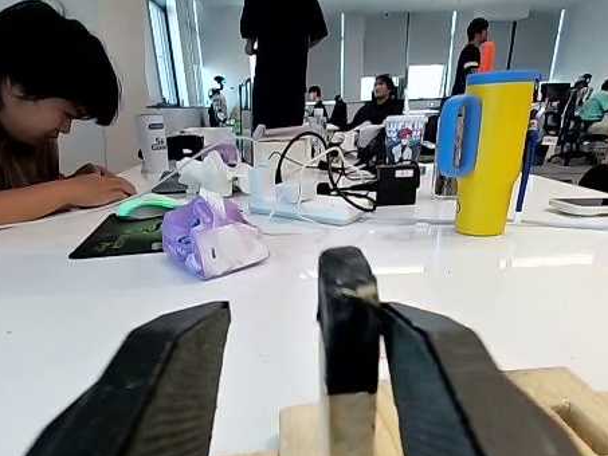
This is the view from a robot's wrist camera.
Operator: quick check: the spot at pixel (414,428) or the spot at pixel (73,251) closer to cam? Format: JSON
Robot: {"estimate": "spot at pixel (414,428)"}
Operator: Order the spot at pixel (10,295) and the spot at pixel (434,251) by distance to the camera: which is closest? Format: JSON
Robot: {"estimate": "spot at pixel (10,295)"}
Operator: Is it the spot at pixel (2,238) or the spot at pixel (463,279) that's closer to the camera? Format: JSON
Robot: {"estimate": "spot at pixel (463,279)"}
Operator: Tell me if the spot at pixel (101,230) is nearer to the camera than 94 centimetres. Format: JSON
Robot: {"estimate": true}
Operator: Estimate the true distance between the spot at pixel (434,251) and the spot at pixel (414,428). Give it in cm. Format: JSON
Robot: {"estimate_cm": 48.3}
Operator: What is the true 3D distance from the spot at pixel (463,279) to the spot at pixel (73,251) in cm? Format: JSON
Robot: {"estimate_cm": 52.2}
